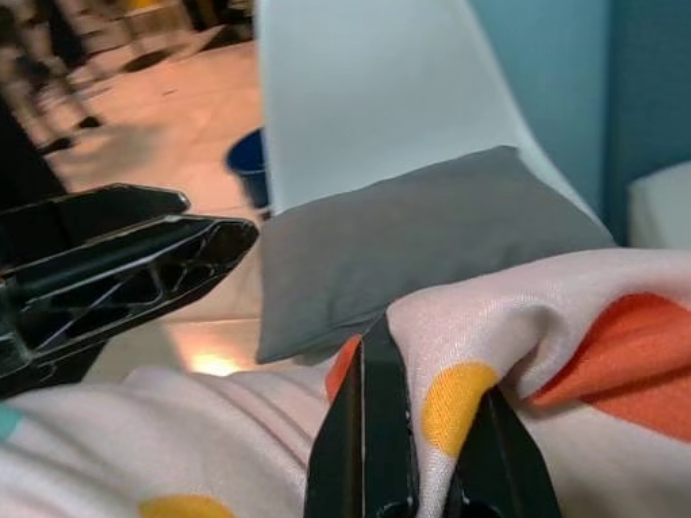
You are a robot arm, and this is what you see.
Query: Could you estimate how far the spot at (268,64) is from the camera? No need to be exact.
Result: 78 centimetres
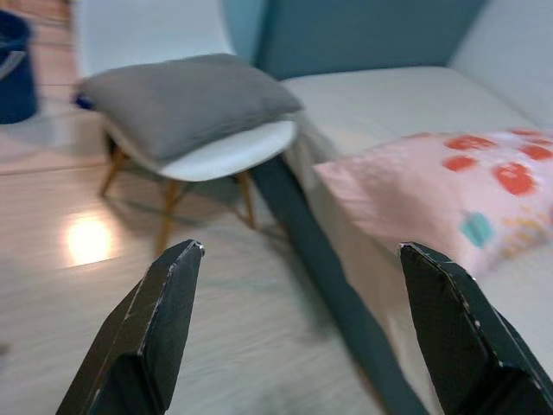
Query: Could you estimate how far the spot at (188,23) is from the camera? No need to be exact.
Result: 88 centimetres
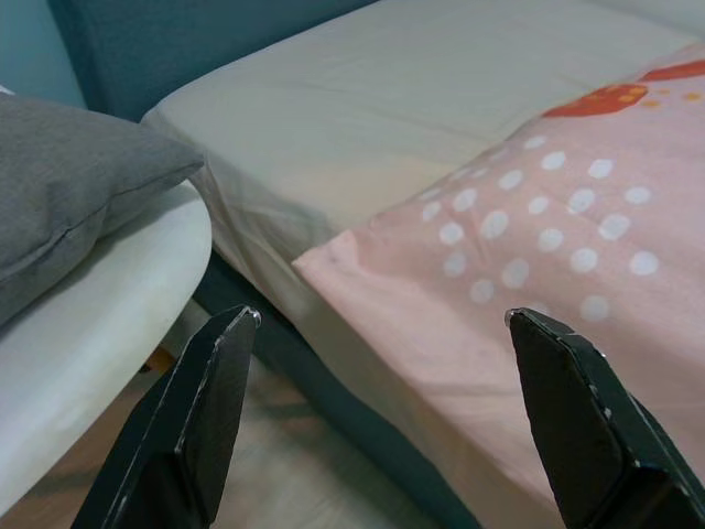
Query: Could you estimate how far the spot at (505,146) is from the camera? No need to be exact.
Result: 29 centimetres
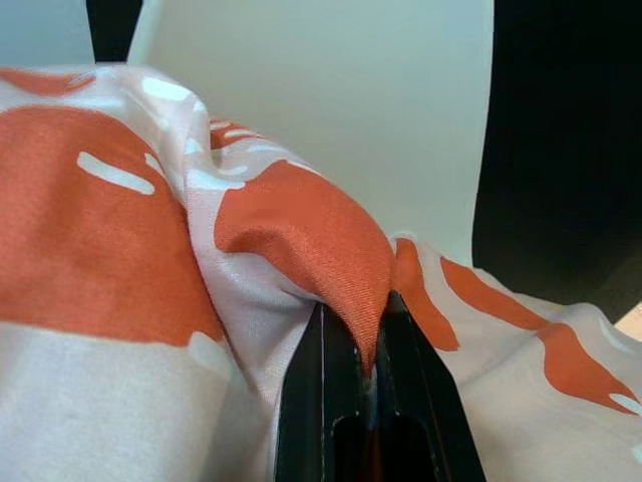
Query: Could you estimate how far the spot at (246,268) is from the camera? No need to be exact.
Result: 9 centimetres
